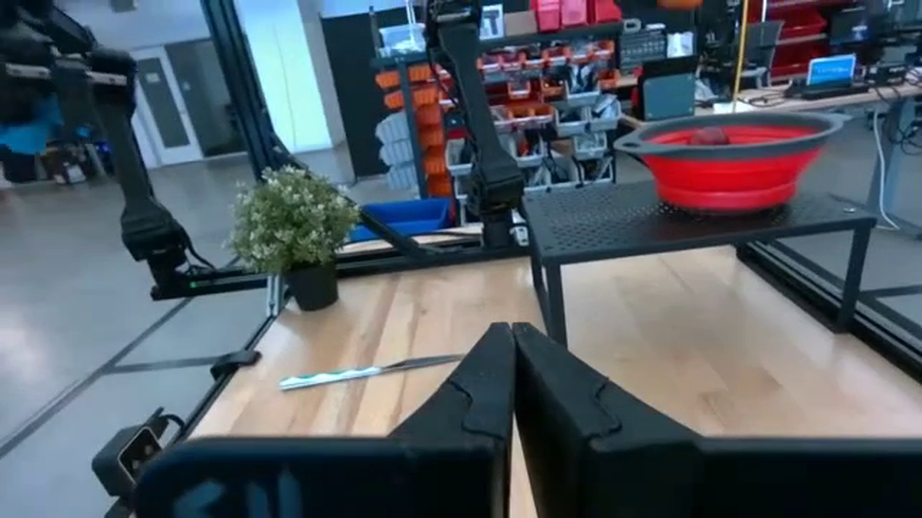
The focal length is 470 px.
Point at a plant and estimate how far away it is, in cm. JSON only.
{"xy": [296, 216], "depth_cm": 63.3}
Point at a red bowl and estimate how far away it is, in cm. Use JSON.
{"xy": [735, 177], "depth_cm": 45.1}
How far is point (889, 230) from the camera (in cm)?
246.0
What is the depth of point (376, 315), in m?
0.683
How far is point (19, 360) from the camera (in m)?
2.528
